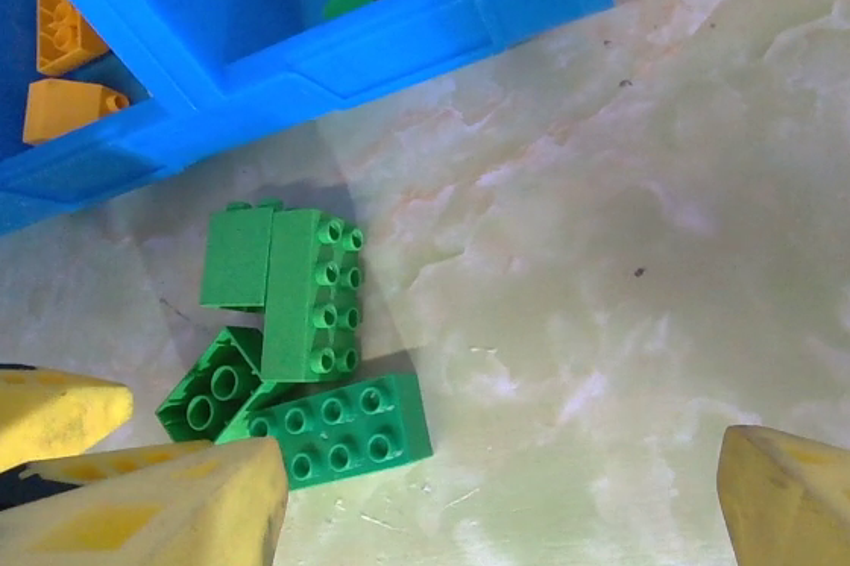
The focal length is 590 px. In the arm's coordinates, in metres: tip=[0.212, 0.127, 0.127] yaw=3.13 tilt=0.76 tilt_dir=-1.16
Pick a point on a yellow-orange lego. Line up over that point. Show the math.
Yellow-orange lego: pixel (69, 43)
Where the gripper would land: (626, 416)
Error right in the picture: about -0.267 m
Error up in the picture: about 0.188 m
Picture right, in the arm's axes = (cos(yaw), sin(yaw)) = (cos(3.13), sin(3.13)) = (-1.000, 0.012)
Picture up, in the arm's axes = (-sin(yaw), cos(yaw)) = (-0.012, -1.000)
Move = error right * picture right + error up * picture up = -0.267 * (-1.000, 0.012) + 0.188 * (-0.012, -1.000) = (0.265, -0.191) m
New position = tip + move = (0.212, 0.127) + (0.265, -0.191) = (0.477, -0.064) m
Length of the move = sqrt(0.265^2 + (-0.191)^2) = 0.327 m
Lined up before the move (within 0.02 m)? 0.327 >= 0.02, so no
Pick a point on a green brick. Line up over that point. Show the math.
Green brick: pixel (362, 427)
Where the gripper would land: (626, 416)
Error right in the picture: about -0.090 m
Error up in the picture: about -0.002 m
Picture right, in the arm's axes = (cos(yaw), sin(yaw)) = (cos(3.13), sin(3.13)) = (-1.000, 0.012)
Picture up, in the arm's axes = (-sin(yaw), cos(yaw)) = (-0.012, -1.000)
Move = error right * picture right + error up * picture up = -0.090 * (-1.000, 0.012) + (-0.002) * (-0.012, -1.000) = (0.090, 0.001) m
New position = tip + move = (0.212, 0.127) + (0.090, 0.001) = (0.302, 0.128) m
Length of the move = sqrt(0.090^2 + 0.001^2) = 0.090 m
Lined up before the move (within 0.02 m)? 0.090 >= 0.02, so no
